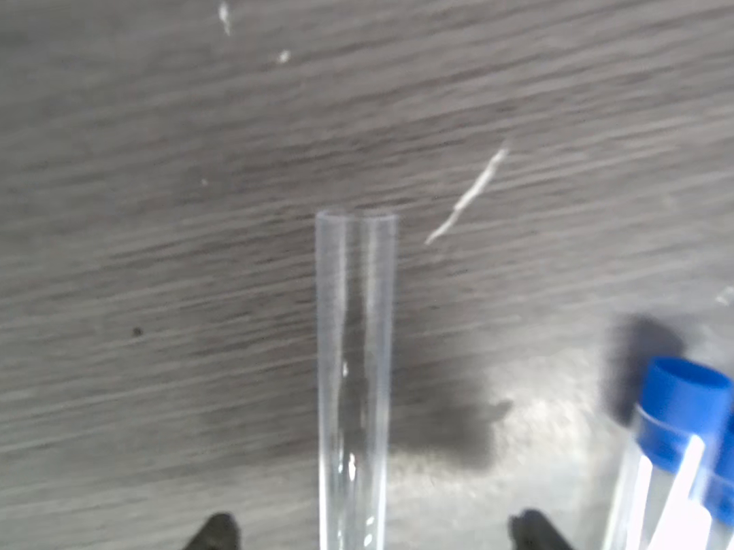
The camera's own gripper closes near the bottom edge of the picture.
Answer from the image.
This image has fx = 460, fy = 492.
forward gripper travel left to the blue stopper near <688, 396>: 1 cm.
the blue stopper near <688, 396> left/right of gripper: Right.
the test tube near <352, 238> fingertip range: 6 cm.
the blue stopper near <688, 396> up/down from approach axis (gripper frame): 3 cm up.
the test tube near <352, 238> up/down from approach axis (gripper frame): 5 cm up.
